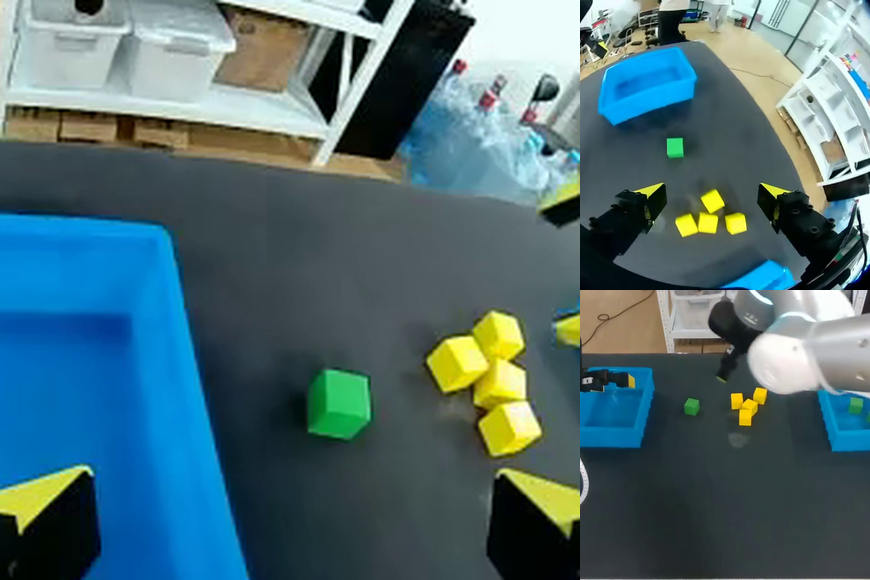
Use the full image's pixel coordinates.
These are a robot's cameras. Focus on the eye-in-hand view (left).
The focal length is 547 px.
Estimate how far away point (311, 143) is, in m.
1.99
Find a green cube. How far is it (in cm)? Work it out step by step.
Position in the image: (337, 402)
Edges: (339, 371), (339, 439)
Size in the image = 439 - 371 = 68 px
Real size: about 4.2 cm
Depth = focal length * real size / size in the image = 547 * 4.2 / 68 = 33.8 cm
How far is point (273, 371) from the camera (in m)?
0.34
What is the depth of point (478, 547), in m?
0.31
